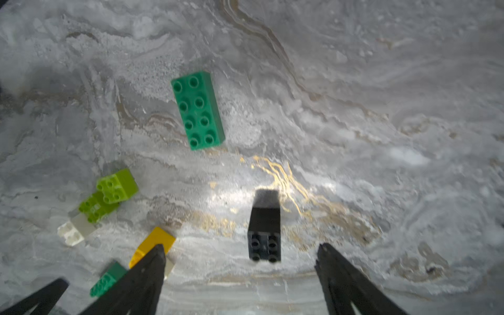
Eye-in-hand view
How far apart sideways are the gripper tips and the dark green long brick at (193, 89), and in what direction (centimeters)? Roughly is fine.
left by 5 cm
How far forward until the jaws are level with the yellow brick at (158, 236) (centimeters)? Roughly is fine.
10 cm
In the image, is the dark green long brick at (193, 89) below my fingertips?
no
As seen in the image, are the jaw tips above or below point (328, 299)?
above
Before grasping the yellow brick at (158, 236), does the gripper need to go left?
yes
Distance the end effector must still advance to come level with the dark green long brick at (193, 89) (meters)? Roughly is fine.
0.10 m
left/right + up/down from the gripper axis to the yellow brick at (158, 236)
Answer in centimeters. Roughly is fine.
left by 11 cm, down by 10 cm
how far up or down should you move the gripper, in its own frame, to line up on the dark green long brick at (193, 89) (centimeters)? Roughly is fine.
up by 7 cm
